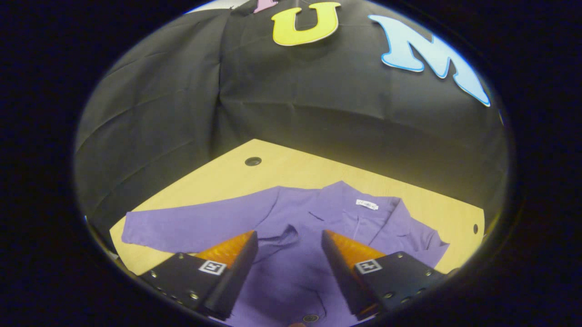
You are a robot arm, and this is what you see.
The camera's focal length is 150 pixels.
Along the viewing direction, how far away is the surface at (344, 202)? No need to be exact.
28 cm.
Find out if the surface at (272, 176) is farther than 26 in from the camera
No.
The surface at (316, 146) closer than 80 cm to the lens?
Yes.
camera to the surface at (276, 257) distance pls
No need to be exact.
18 cm.
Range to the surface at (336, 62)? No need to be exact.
29 cm.
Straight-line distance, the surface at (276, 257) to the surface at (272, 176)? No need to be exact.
24 cm.
